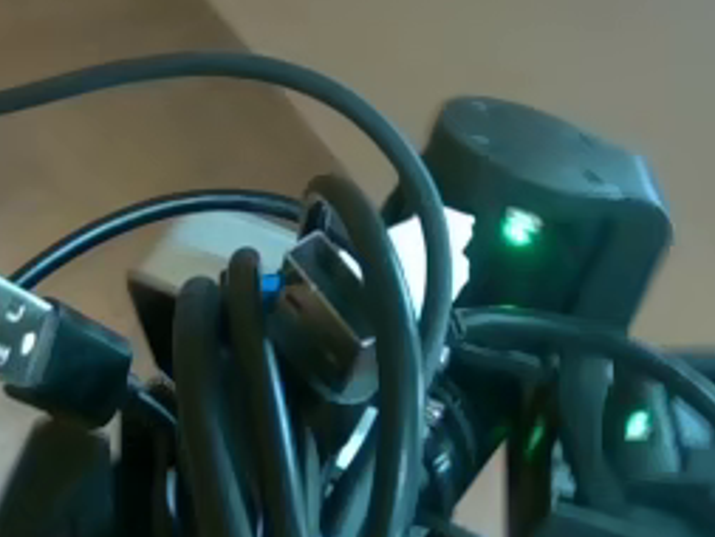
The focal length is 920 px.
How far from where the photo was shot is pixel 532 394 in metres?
0.281

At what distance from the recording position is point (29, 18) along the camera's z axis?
602mm

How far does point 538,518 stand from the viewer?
270 mm

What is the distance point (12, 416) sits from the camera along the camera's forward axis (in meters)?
0.407

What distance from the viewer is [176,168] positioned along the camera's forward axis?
64.6cm

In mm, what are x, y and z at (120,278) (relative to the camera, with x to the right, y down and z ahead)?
(-139, 6, 528)

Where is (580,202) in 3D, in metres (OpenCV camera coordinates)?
(0.056, -0.016, 0.239)

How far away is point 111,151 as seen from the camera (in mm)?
593

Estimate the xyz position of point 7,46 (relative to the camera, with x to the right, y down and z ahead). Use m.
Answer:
(-0.217, -0.137, 0.569)

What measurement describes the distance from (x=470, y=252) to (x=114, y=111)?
0.439 m

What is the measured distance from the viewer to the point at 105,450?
20.9 centimetres

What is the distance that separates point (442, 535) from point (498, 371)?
7.2 cm

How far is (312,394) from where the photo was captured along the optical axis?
0.099m

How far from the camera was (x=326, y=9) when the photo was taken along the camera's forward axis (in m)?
0.850

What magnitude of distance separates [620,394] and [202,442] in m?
0.212
